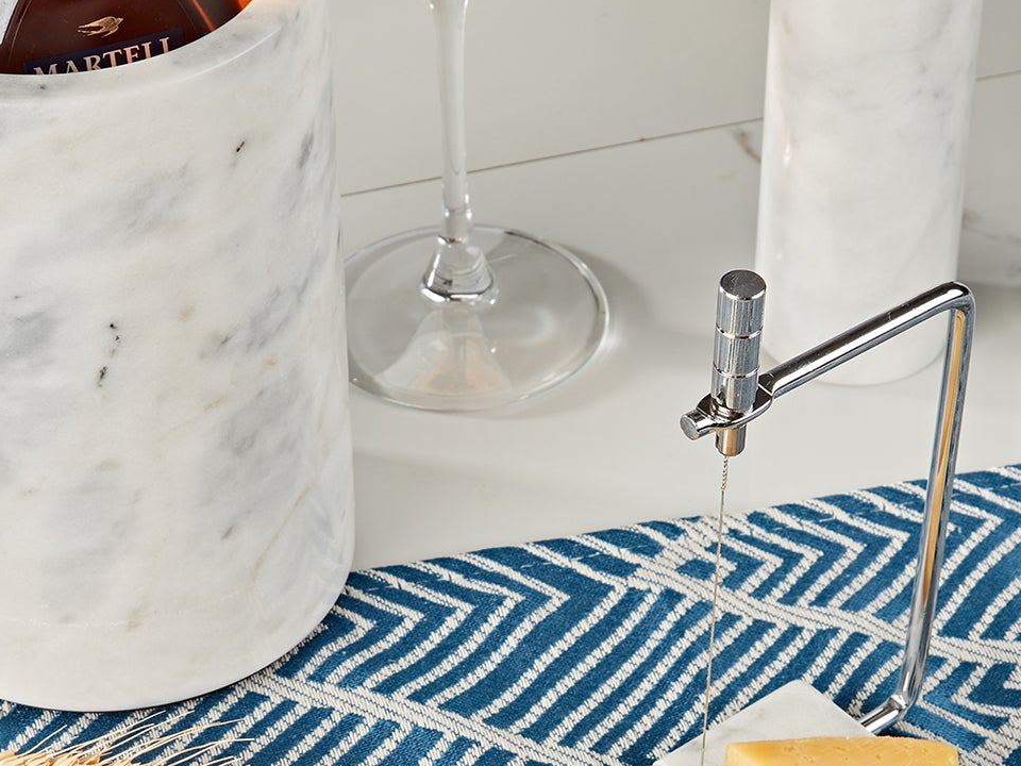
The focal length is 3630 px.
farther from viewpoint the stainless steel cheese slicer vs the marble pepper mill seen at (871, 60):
marble pepper mill
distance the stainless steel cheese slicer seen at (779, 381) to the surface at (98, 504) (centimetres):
17
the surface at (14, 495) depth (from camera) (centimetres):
84
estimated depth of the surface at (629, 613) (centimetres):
93
